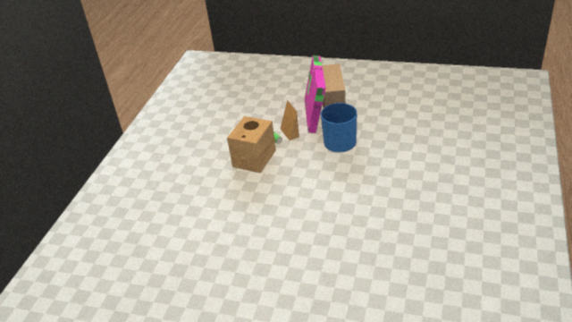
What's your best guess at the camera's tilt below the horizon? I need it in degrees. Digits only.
39
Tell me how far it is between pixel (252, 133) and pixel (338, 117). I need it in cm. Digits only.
16
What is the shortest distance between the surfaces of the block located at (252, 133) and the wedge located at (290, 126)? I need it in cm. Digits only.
3
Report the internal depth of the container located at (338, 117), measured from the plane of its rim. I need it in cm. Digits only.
6
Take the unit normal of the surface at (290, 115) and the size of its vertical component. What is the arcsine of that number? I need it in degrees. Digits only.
19
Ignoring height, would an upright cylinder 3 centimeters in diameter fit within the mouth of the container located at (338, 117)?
Yes.
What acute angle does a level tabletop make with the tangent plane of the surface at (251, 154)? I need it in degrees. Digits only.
90
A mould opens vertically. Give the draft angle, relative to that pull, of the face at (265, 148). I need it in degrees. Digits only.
0
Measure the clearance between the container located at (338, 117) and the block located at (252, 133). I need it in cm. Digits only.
8
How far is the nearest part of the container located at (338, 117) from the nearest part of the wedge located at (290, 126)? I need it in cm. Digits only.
4
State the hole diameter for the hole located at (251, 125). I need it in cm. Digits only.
3
